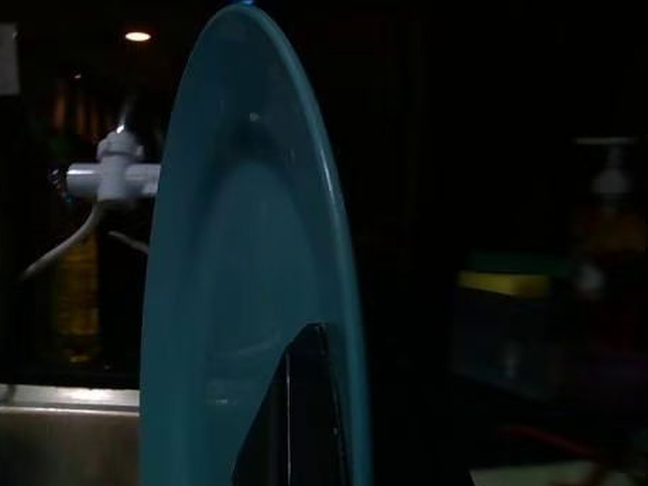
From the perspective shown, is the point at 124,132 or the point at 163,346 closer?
the point at 163,346

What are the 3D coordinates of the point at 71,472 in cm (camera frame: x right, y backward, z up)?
(-25.5, -55.2, -23.1)

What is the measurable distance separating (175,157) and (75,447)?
471 mm

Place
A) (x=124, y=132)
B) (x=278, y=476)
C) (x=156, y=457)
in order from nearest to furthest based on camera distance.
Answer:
(x=278, y=476) → (x=156, y=457) → (x=124, y=132)

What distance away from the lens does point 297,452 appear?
0.071m

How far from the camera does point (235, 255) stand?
0.561ft

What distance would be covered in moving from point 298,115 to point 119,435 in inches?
21.65

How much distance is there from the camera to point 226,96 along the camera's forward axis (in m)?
0.156

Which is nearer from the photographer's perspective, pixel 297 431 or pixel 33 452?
pixel 297 431

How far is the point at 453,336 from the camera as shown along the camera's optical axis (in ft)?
2.014

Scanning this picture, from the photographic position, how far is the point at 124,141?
438 mm

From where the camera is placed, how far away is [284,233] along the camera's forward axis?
140 millimetres

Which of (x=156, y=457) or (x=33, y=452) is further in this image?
(x=33, y=452)

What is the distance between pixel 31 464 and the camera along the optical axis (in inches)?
21.62

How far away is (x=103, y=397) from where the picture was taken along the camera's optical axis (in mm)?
567

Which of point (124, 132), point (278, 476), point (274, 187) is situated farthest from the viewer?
point (124, 132)

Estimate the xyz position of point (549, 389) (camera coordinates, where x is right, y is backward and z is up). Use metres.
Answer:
(0.202, -0.524, -0.132)

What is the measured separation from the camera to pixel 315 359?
0.282ft

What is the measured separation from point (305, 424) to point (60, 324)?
63.0 centimetres

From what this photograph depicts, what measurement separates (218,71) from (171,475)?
0.445 feet

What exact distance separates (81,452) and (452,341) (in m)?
0.399

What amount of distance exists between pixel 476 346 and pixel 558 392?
0.323 feet

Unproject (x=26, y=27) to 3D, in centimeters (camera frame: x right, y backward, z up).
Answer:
(-36.3, -68.0, 26.3)
